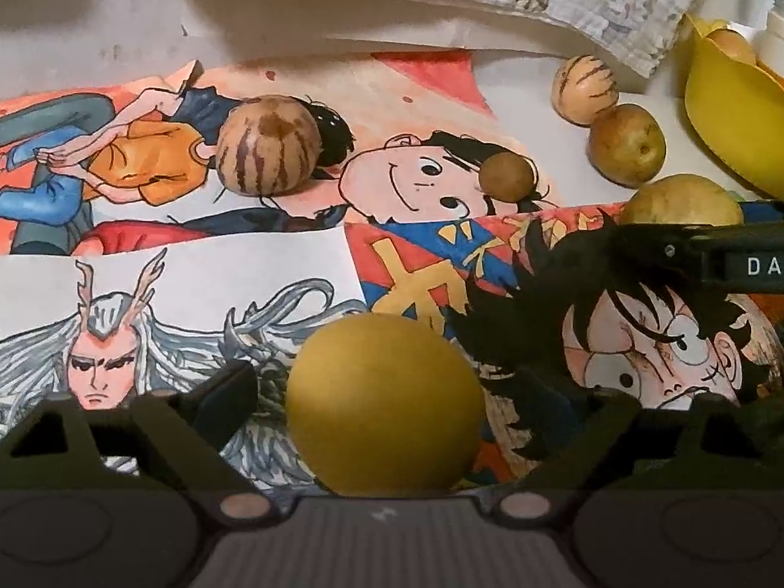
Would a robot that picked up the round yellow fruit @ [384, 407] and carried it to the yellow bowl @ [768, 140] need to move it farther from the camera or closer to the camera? farther
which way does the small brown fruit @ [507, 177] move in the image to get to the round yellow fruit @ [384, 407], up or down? down
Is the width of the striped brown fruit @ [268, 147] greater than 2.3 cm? yes
